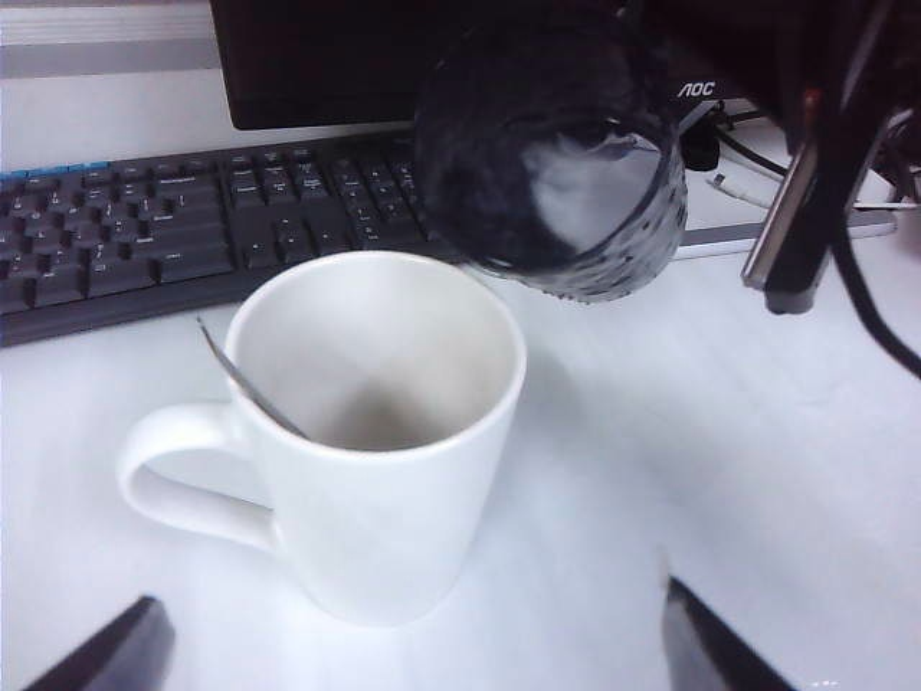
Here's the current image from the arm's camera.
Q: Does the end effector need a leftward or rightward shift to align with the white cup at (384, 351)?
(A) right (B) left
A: (B) left
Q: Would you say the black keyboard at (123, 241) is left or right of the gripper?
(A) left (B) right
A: (A) left
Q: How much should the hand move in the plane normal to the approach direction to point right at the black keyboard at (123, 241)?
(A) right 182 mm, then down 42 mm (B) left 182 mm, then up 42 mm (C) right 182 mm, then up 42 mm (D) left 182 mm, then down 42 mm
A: (D) left 182 mm, then down 42 mm
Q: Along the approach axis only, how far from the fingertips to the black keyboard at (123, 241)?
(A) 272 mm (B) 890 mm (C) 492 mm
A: (A) 272 mm
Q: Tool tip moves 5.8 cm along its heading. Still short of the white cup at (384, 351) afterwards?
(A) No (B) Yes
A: (B) Yes
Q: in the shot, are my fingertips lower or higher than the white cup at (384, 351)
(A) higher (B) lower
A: (B) lower
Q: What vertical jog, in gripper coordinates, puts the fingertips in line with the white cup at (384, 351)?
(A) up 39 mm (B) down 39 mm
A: (B) down 39 mm
